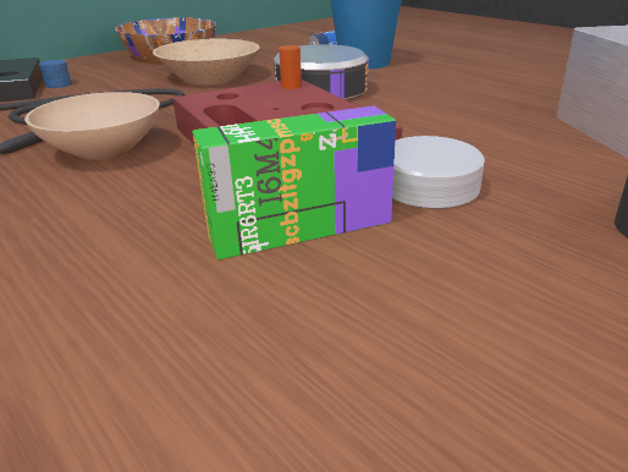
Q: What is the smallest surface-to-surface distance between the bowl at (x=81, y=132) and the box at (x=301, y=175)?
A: around 11 cm
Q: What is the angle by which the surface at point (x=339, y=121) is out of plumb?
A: around 88 deg
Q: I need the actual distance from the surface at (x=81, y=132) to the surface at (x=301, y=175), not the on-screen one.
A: around 16 cm
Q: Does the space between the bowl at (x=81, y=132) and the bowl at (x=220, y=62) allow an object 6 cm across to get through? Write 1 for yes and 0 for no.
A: 1
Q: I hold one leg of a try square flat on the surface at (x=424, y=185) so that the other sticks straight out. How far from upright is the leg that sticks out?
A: around 90 deg
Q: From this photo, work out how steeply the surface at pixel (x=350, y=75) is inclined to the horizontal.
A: around 90 deg
